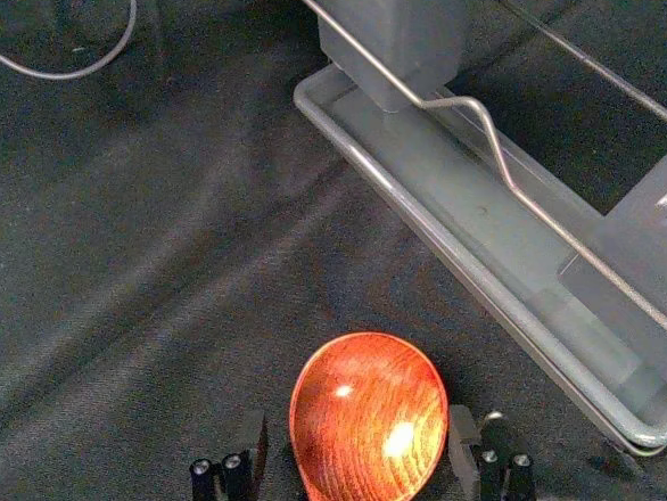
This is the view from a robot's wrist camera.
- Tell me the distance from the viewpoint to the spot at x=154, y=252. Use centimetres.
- That's 23.7 centimetres.
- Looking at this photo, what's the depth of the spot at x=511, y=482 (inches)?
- Maybe 4.8 inches.
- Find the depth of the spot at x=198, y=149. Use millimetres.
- The spot at x=198, y=149 sits about 266 millimetres away.
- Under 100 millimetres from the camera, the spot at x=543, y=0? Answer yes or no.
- no
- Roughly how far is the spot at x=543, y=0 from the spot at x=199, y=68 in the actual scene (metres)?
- It comes to 0.246 metres.
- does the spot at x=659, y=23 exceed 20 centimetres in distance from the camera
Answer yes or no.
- yes
